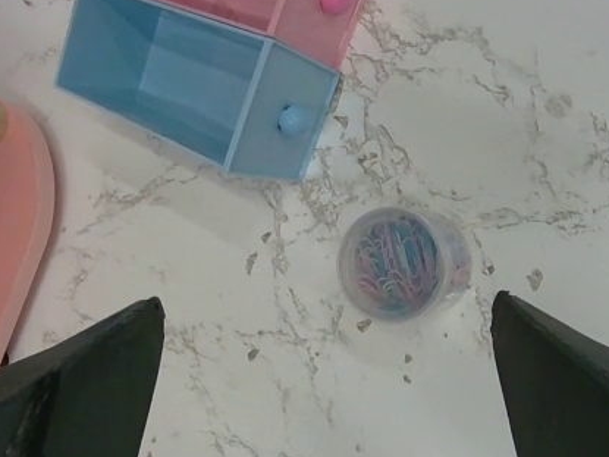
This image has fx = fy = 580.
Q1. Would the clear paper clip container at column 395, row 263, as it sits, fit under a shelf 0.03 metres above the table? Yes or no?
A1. no

